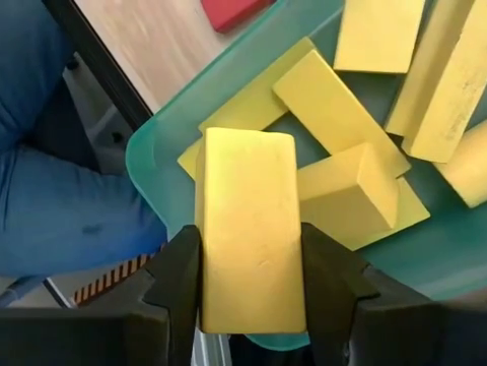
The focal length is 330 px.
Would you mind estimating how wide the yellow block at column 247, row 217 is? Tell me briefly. The real-world width of the yellow block at column 247, row 217 is close to 0.03 metres.
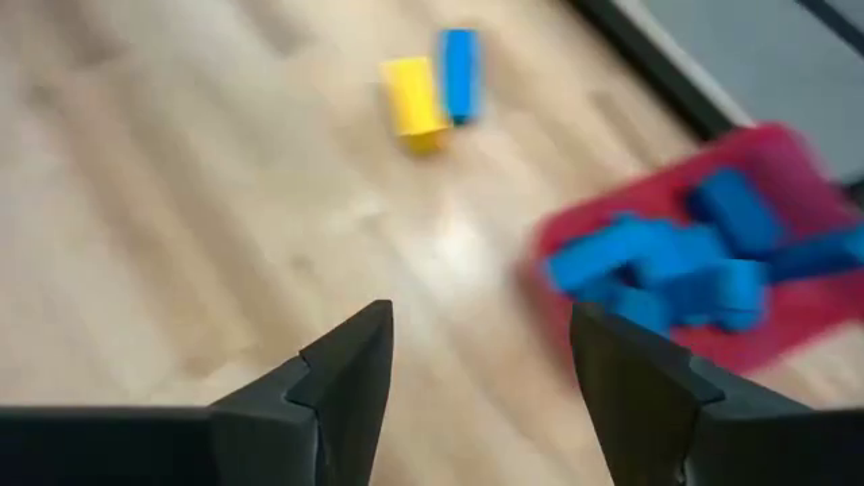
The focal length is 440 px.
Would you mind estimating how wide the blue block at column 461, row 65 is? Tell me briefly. The real-world width of the blue block at column 461, row 65 is close to 0.03 metres.
